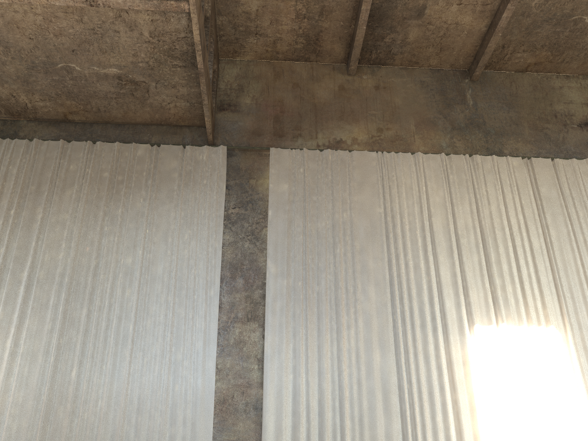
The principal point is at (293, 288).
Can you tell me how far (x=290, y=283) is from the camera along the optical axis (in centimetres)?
1030

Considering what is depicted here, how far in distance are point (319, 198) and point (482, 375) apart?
16.3ft

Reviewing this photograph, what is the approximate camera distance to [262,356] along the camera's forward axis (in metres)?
9.76

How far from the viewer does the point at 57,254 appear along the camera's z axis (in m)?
10.2

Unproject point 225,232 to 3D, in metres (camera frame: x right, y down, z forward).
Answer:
(-1.47, -1.19, 10.79)

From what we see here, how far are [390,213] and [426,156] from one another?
1.92 m

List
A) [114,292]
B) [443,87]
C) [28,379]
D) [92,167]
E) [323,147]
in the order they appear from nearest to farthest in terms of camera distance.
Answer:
[28,379] → [114,292] → [92,167] → [323,147] → [443,87]

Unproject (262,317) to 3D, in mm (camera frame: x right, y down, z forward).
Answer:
(-625, 570, 10082)

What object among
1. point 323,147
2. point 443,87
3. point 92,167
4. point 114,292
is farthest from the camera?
point 443,87

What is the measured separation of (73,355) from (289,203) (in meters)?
5.30

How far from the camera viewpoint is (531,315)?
33.7 feet

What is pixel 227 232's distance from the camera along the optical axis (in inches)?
425

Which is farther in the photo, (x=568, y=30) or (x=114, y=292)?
(x=568, y=30)

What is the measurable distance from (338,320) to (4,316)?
20.9ft

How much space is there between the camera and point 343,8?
11.5 meters

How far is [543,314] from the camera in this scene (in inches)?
408

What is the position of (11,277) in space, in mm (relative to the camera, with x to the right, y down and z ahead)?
(-5517, -217, 9865)

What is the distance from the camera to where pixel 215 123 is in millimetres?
11937

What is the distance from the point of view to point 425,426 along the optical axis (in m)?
9.24

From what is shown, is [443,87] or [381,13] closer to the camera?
[381,13]

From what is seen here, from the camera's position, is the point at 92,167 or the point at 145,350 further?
the point at 92,167

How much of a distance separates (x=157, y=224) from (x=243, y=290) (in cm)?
232

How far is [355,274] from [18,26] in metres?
7.92
